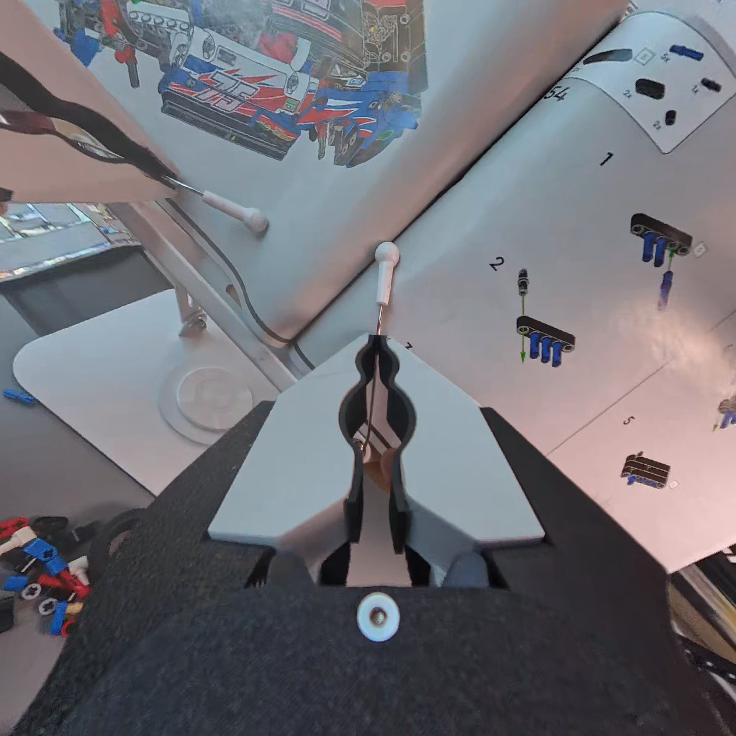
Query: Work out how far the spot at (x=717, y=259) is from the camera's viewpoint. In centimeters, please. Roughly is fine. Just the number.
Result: 14
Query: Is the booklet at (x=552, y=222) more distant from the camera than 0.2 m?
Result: no
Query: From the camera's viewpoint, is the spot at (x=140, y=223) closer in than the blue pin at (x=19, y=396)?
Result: yes
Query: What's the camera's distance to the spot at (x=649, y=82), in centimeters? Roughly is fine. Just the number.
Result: 12
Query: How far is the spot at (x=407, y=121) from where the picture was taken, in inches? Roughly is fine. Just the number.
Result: 5
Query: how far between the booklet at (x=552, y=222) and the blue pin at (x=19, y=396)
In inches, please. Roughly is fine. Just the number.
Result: 13
